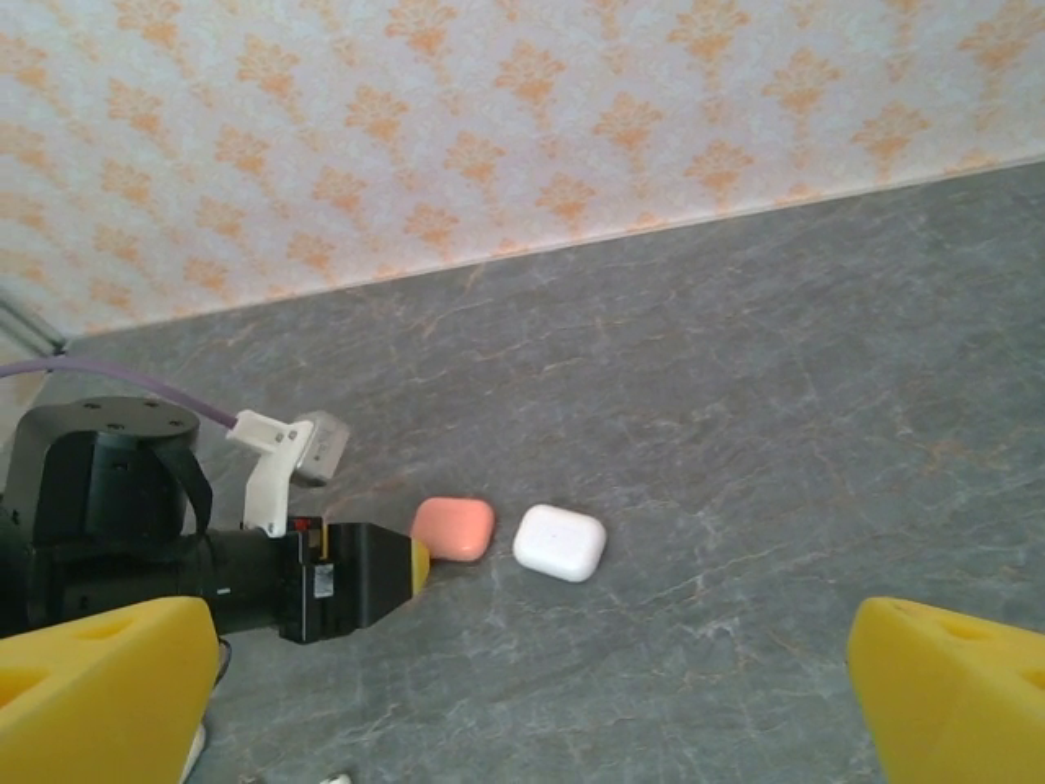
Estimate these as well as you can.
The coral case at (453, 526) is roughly 60 millimeters across.
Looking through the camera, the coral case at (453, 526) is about 449 millimeters away.
